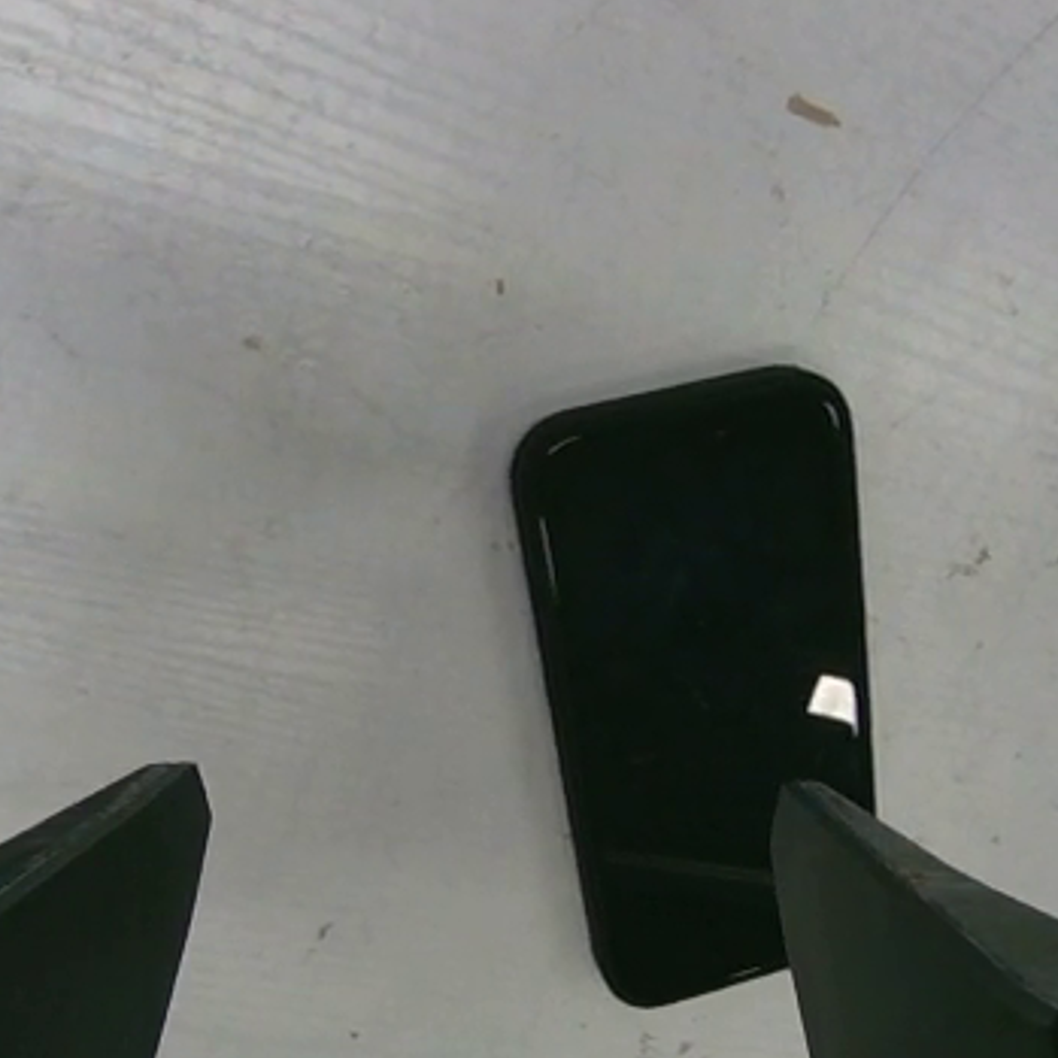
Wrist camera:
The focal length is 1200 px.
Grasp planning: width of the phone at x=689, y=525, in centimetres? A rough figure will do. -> 8
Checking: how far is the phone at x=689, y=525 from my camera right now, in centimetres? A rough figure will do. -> 26
